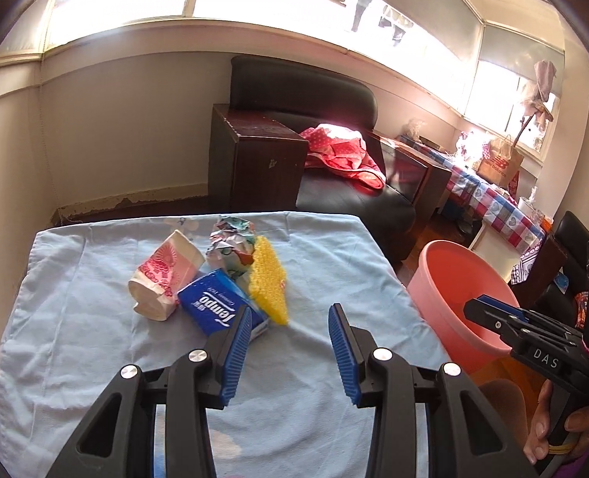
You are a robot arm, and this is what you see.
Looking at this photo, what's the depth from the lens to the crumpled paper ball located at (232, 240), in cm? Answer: I'd say 24.5 centimeters.
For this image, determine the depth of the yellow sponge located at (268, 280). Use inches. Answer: Approximately 8.4 inches.
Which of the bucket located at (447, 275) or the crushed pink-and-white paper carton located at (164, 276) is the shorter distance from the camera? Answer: The crushed pink-and-white paper carton is closest.
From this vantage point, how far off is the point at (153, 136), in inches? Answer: The depth is 37.2 inches.
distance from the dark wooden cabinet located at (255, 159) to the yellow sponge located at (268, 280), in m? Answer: About 0.401 meters, straight-line.
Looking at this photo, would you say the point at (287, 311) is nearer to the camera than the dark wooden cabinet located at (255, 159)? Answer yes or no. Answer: Yes.
